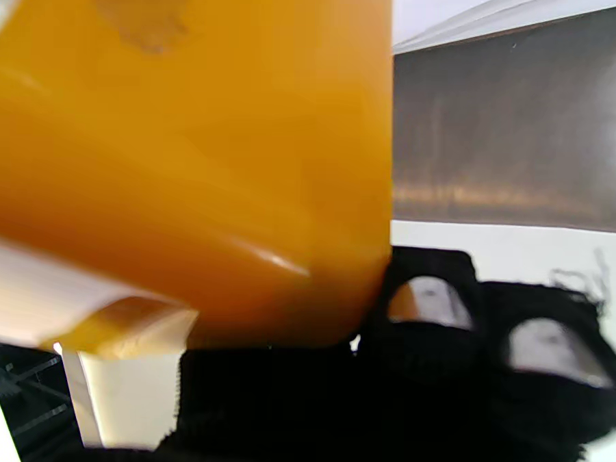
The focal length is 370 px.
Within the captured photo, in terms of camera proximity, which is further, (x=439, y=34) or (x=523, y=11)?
(x=439, y=34)

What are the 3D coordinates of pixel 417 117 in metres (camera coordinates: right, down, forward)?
(0.120, -0.124, 0.408)

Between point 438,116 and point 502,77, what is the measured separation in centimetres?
6.8

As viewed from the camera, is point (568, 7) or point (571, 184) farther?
point (571, 184)

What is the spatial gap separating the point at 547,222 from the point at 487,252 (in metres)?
0.065

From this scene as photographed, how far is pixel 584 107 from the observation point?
13.09 inches

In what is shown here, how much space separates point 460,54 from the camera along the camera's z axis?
374mm

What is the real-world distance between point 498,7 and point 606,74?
0.446 ft

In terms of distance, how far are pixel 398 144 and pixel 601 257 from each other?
0.751 feet

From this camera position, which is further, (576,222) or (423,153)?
(423,153)

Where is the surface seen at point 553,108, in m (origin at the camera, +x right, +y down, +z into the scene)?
(0.228, -0.114, 0.344)

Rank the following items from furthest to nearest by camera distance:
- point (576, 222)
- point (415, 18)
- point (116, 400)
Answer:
point (116, 400), point (576, 222), point (415, 18)

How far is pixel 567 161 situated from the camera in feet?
1.141

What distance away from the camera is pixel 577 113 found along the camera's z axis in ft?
1.102

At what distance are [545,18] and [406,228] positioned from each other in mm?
235

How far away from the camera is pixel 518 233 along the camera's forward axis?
1.255 feet

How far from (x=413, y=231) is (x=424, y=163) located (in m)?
0.079

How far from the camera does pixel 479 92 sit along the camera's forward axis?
37.2cm

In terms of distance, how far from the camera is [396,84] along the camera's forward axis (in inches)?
16.23

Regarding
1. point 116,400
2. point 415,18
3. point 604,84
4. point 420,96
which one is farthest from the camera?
point 116,400

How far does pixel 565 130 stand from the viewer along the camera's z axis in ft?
1.125

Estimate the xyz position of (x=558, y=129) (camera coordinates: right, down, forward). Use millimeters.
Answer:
(234, -95, 346)

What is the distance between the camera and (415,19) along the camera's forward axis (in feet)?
0.900
